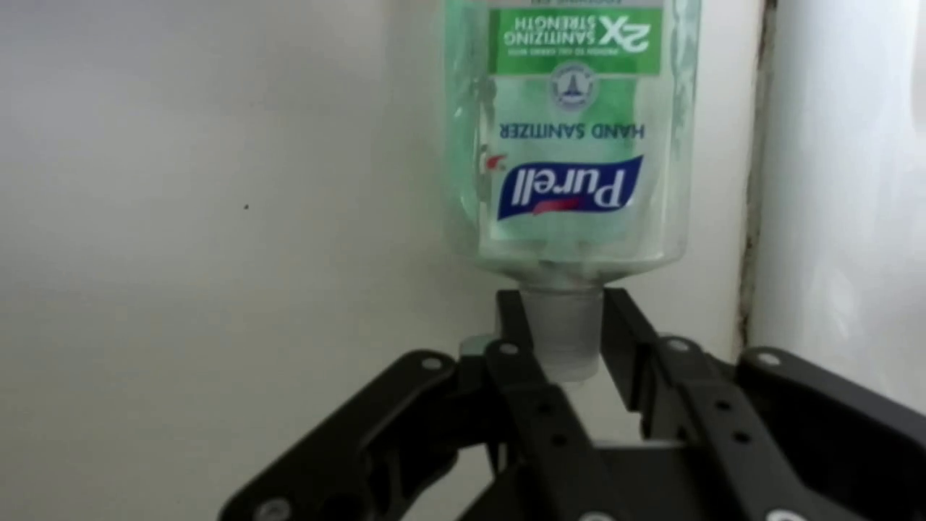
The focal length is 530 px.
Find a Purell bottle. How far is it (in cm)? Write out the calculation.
Pixel: (571, 144)
Opposite edges: (451, 192), (689, 192)
Size in the image = 689 - 451 = 238 px
Physical size ≈ 6.5 cm
Distance from the camera = focal length × physical size / size in the image = 530 × 6.5 / 238 = 14.5 cm
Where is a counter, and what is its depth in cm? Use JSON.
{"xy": [216, 254], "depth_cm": 19.9}
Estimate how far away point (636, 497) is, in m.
0.084
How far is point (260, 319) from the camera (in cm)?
20.2
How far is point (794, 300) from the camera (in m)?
0.183
